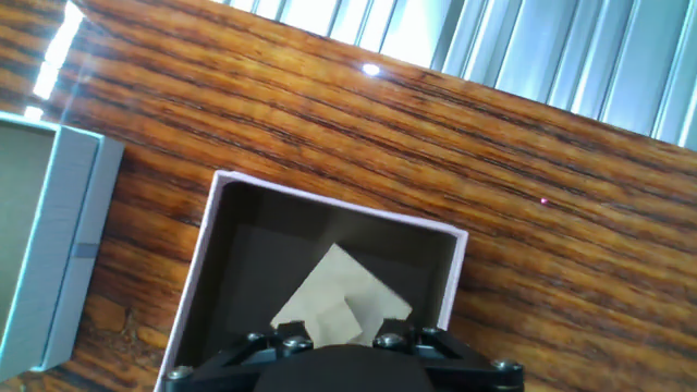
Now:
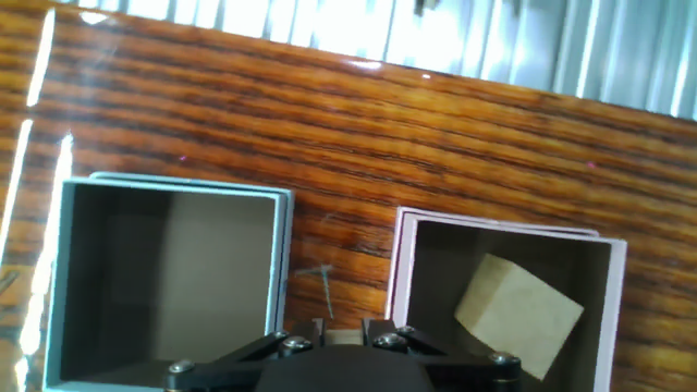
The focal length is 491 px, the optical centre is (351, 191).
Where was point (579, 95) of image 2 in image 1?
[467, 76]
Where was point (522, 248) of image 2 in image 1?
[377, 242]
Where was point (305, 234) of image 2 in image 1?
[130, 196]
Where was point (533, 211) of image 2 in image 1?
[397, 202]
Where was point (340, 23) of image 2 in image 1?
out of view
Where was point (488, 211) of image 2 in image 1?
[346, 195]
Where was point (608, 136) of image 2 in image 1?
[493, 127]
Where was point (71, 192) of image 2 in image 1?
out of view
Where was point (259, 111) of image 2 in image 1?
[102, 50]
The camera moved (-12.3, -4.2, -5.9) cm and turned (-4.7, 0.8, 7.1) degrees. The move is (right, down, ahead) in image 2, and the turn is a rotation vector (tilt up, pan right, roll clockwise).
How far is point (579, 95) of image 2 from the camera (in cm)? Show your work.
Match in image 1: (467, 76)
Lens distortion: small
Corrected for the turn = (467, 76) rotated by (4.7, -0.8, -7.1) degrees = (445, 20)
Shift in x = 445 - 579 = -134 px
Pixels from centre = 445 - 351 = 94 px
Depth = (focal length * move right - pixels from centre * move ahead) / shift = (491 * (-12.3) - 94 * (-5.9)) / (-134) = (-6039.3 - (-554.6)) / (-134) = -5484.7 / (-134) = 40.9 cm
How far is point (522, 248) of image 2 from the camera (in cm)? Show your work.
Match in image 1: (377, 242)
Lens distortion: small
Corrected for the turn = (377, 242) rotated by (4.7, -0.8, -7.1) degrees = (374, 198)
Shift in x = 374 - 522 = -148 px
Pixels from centre = 374 - 351 = 23 px
Depth = (focal length * move right - pixels from centre * move ahead) / shift = (491 * (-12.3) - 23 * (-5.9)) / (-148) = (-6039.3 - (-135.7)) / (-148) = -5903.6 / (-148) = 39.9 cm
